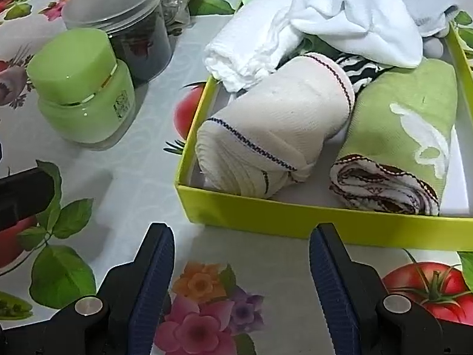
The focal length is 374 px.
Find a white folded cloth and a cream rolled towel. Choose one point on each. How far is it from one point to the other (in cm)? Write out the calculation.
White folded cloth: pixel (247, 42), depth ≈ 19.3 cm
Cream rolled towel: pixel (271, 127), depth ≈ 15.8 cm
Gap in the image plane ≈ 4.8 cm
Depth gap = 19.3 - 15.8 = 3.5 cm
Straight-line distance = √(gap in the image plane² + depth gap²) = √(4.8² + 3.5²) = 5.9 cm
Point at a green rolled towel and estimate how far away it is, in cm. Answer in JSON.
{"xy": [404, 132], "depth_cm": 16.0}
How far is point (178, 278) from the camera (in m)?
0.165
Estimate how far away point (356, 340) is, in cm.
7.0
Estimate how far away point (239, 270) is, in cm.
16.6
